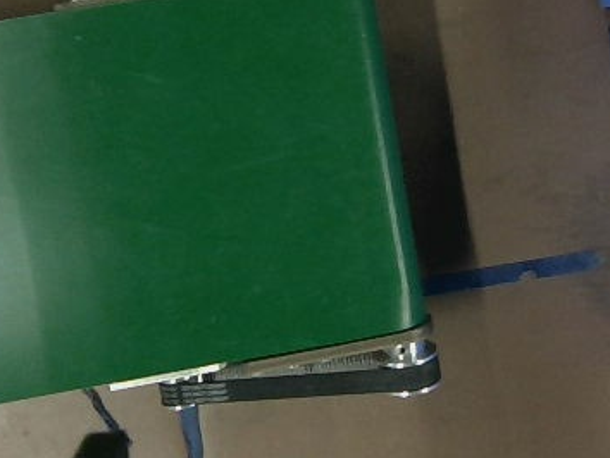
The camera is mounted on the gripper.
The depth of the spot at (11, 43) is 0.303 m.
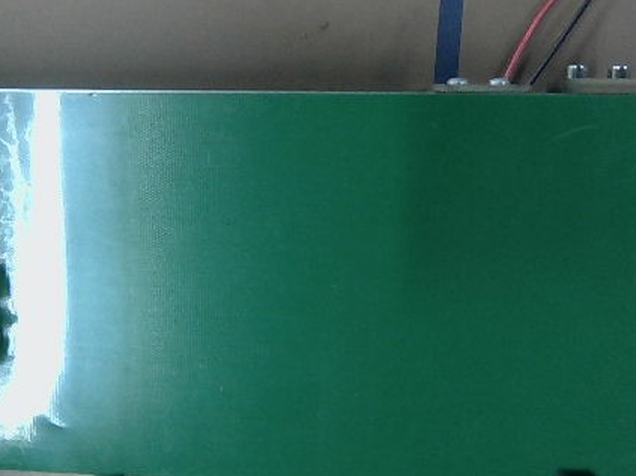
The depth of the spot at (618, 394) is 0.260 m.
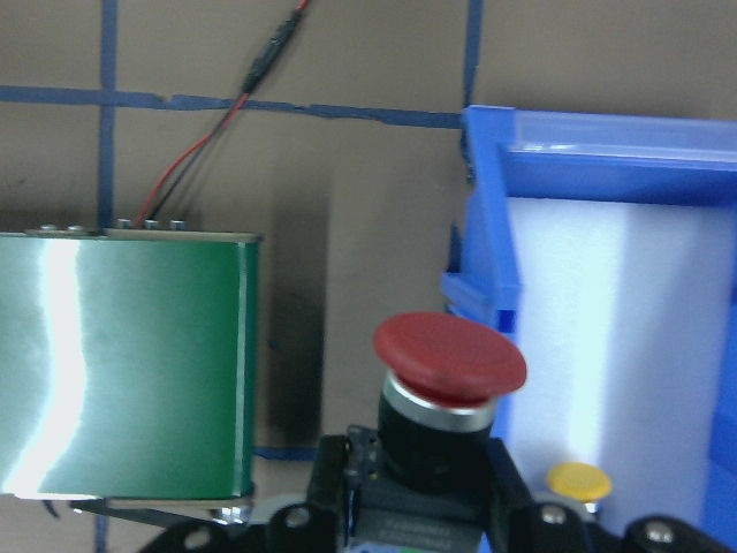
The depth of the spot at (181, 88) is 0.351 m.
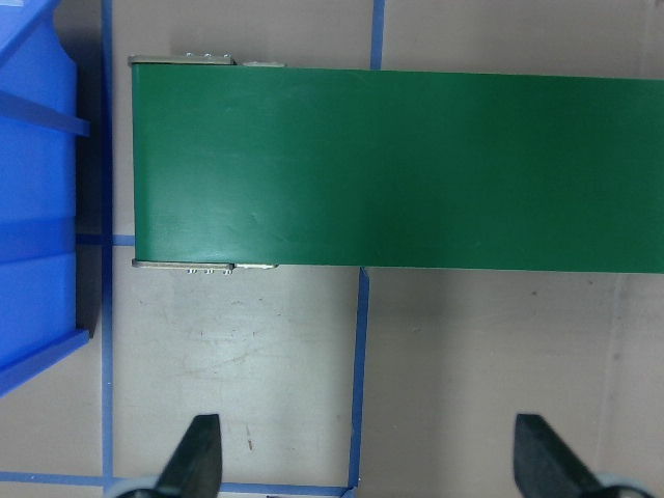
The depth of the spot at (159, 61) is 0.360 m.
